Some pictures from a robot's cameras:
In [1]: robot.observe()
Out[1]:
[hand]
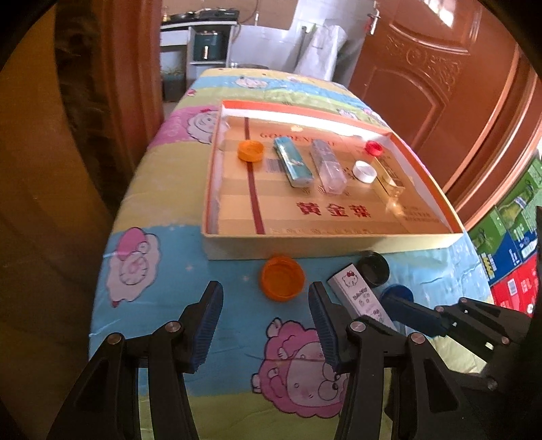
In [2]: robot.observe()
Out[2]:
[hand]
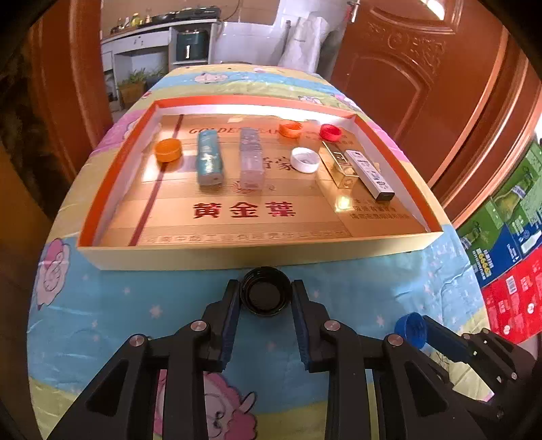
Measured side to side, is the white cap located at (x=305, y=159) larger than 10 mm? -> yes
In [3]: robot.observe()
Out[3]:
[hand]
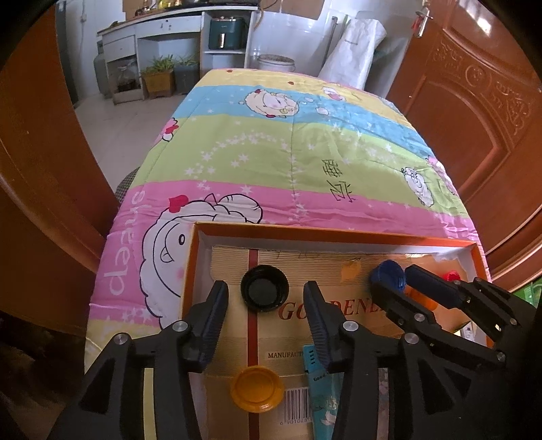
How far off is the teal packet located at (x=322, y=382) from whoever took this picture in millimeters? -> 97 mm
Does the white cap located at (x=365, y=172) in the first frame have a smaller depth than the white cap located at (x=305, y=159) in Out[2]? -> no
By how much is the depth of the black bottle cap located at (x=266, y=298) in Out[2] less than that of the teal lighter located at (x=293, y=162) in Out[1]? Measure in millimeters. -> 87 mm
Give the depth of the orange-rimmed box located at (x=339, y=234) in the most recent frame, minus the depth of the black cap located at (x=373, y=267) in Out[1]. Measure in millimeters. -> -24 mm
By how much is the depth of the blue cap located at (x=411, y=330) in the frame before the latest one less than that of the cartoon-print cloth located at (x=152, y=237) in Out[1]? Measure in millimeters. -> 34 mm
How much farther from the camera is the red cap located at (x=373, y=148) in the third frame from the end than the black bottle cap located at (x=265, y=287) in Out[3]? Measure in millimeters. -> 144 mm
